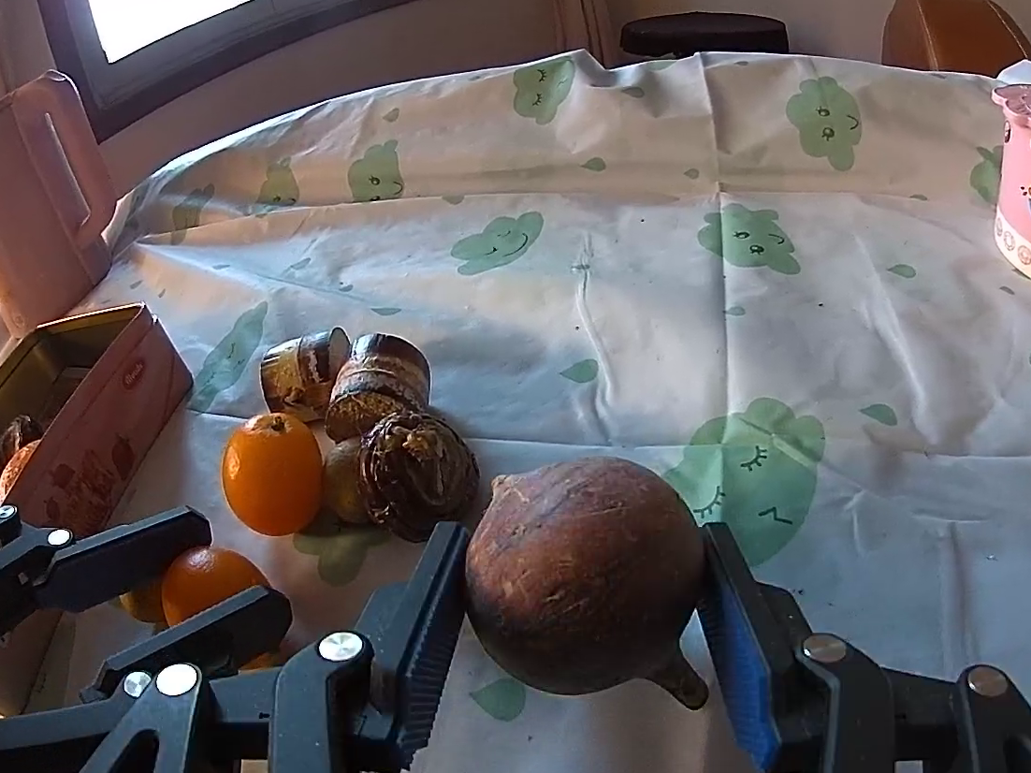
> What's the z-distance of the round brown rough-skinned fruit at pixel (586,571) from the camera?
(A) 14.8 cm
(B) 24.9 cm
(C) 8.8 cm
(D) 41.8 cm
C
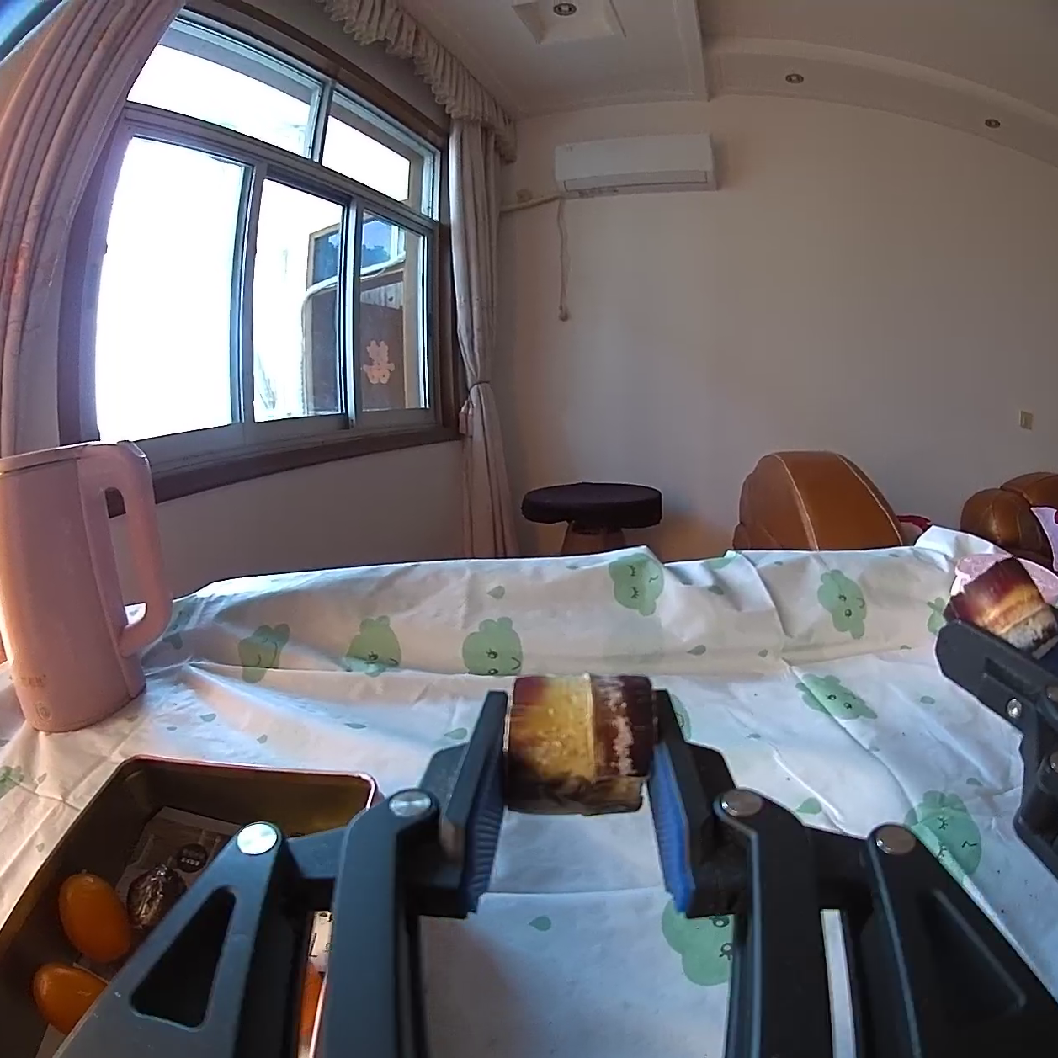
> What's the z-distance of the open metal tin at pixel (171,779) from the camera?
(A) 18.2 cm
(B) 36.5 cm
A
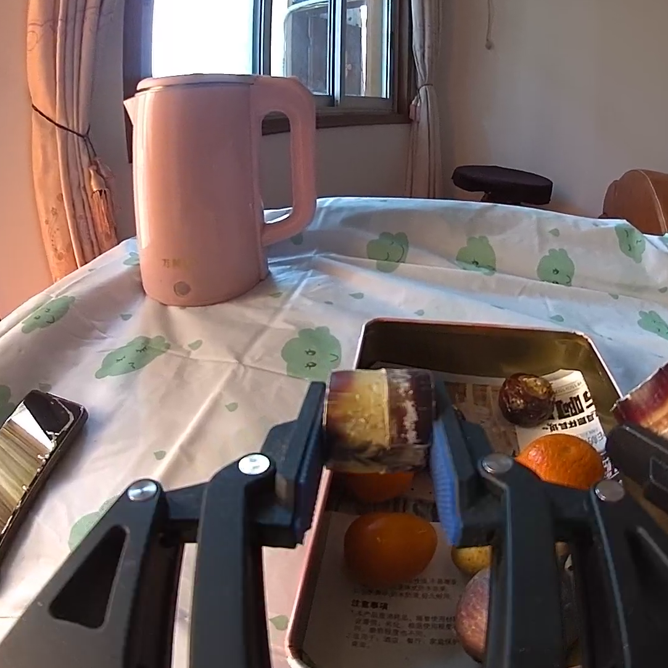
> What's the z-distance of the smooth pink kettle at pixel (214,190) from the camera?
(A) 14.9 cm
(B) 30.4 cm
B
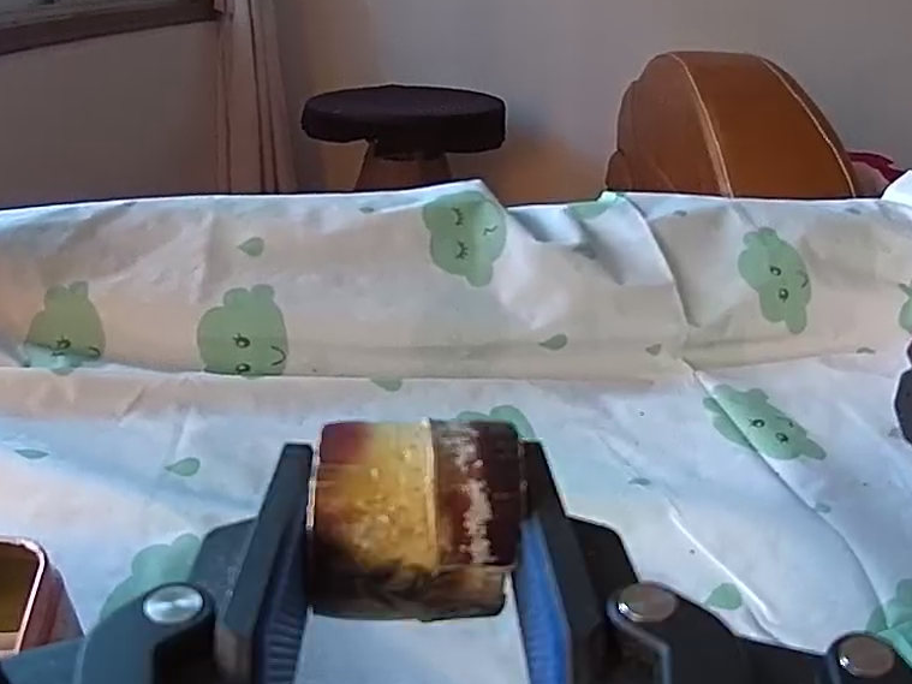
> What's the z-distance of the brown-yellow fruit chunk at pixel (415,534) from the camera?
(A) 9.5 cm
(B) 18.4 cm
A
